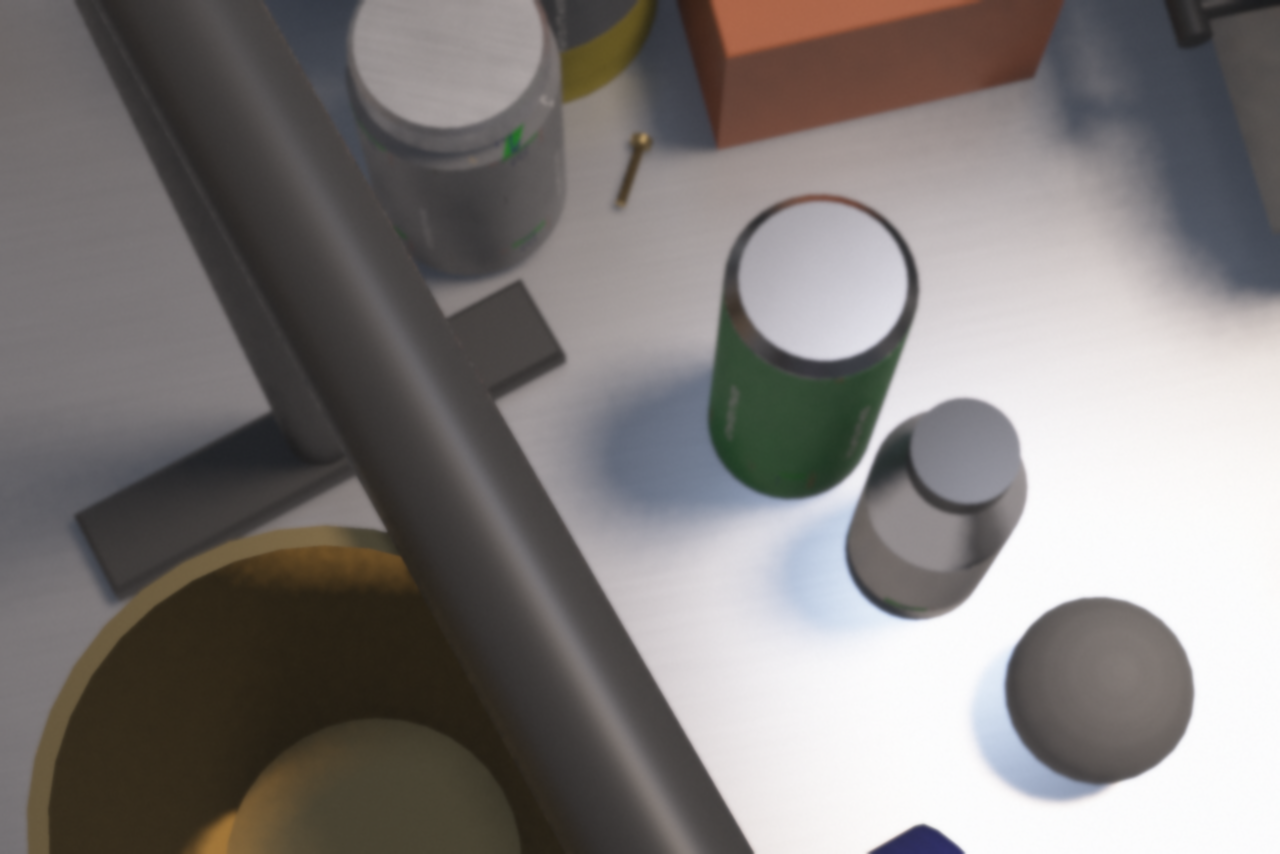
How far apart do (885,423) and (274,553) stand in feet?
1.455

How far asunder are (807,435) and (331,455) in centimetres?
15.5

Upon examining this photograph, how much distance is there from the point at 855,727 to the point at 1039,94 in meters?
0.224

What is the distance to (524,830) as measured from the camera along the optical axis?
39.9 centimetres

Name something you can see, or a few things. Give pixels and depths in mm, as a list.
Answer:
- can (808,343): 632 mm
- bolt (634,162): 786 mm

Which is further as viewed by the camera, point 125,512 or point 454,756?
point 125,512

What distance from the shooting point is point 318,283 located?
0.333m

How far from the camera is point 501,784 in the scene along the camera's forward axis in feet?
1.336

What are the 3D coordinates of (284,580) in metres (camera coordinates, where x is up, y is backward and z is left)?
(-0.023, -0.352, 0.053)

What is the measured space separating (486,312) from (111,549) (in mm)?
139

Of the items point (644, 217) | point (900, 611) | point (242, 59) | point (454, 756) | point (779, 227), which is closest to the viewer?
point (242, 59)

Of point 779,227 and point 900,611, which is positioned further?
point 900,611

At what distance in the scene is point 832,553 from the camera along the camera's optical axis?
753 millimetres

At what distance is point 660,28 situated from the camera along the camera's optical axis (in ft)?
2.642

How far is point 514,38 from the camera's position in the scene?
67.9 centimetres

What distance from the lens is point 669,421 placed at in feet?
2.512

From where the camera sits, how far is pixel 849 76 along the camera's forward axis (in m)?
0.760

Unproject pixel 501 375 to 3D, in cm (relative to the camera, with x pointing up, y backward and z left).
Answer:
(1.6, -75.7, 4.4)
